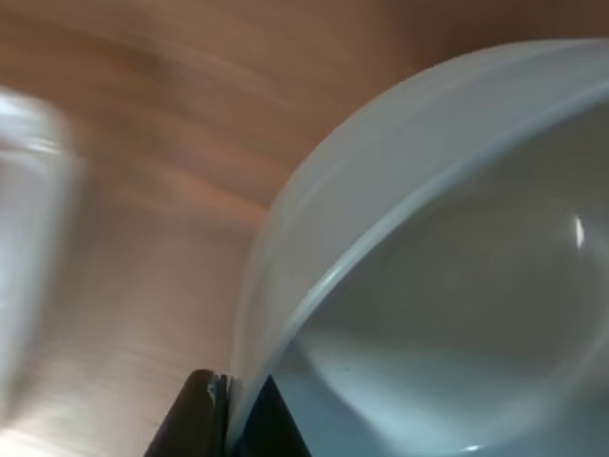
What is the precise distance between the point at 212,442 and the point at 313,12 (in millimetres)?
309

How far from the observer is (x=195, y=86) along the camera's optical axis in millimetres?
334

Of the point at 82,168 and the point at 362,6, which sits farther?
the point at 362,6

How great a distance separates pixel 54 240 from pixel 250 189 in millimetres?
110

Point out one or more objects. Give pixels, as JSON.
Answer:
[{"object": "pale grey-blue bowl", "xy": [533, 292]}]

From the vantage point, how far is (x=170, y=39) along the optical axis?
332 mm

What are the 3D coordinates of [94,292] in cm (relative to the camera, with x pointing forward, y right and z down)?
(32.5, -11.4, 3.5)

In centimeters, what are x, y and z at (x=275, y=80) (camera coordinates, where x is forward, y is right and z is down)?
(34.1, -1.7, -8.2)

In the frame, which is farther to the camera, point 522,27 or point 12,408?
point 522,27

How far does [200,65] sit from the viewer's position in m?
0.334

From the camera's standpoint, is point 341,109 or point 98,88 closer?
point 98,88

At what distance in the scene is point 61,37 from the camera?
0.322 m

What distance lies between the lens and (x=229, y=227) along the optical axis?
1.107 feet

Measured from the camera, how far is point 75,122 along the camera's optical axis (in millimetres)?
323

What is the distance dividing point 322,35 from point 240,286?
0.482ft

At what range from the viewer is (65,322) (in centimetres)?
32.3

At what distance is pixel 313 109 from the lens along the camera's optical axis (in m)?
0.344

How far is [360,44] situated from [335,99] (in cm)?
3.4
